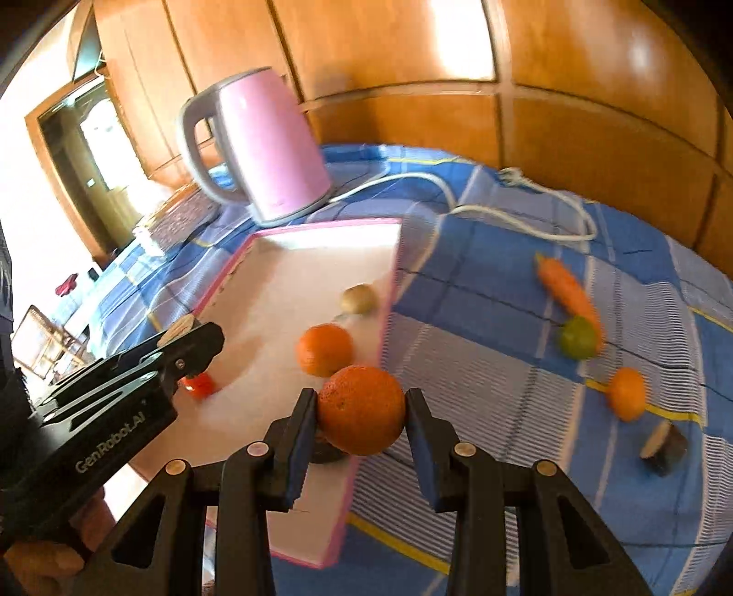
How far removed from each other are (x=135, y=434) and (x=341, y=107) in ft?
1.85

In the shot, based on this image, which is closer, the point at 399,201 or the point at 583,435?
the point at 583,435

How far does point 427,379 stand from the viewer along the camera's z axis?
193 mm

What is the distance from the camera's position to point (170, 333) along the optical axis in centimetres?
14.2

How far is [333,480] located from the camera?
0.15 metres

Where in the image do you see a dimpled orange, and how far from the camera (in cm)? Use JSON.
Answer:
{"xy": [362, 408], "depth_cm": 10.3}

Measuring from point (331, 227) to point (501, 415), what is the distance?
247 millimetres

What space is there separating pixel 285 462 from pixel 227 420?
15.1 centimetres

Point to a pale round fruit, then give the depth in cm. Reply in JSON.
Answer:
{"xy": [358, 299], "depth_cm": 22.7}

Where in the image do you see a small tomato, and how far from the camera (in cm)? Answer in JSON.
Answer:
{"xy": [198, 384], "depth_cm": 20.0}

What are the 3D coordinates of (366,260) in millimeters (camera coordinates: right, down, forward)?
(7, -61, 282)

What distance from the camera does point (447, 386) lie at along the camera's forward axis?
18.6cm

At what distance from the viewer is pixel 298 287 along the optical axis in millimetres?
281

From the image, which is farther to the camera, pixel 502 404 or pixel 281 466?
pixel 502 404

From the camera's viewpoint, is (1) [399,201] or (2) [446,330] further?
(1) [399,201]

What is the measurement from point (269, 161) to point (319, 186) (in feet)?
0.28

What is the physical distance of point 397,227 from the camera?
268 mm

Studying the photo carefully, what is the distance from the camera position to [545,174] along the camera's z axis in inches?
12.69

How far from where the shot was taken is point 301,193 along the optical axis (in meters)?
0.37

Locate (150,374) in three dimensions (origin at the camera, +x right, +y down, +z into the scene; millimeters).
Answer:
(-80, 21, 84)
